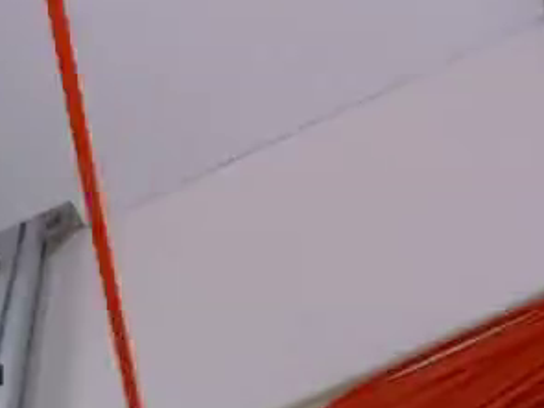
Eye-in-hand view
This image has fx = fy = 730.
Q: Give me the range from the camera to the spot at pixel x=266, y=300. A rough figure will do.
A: Its depth is about 25 in.
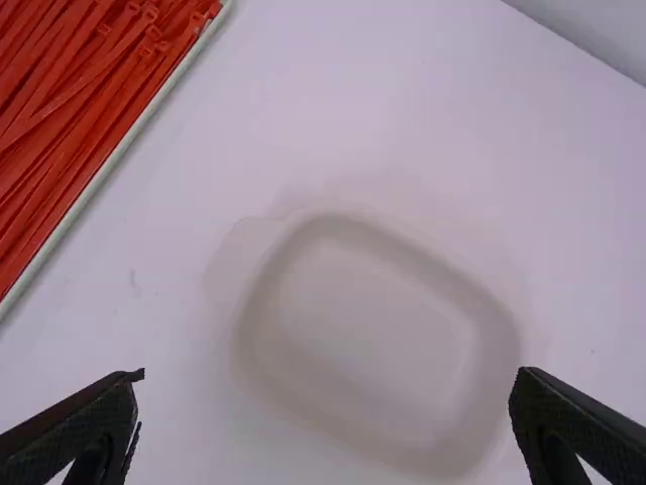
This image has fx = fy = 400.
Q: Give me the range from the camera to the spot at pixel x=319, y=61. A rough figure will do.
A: Its depth is about 13 in.
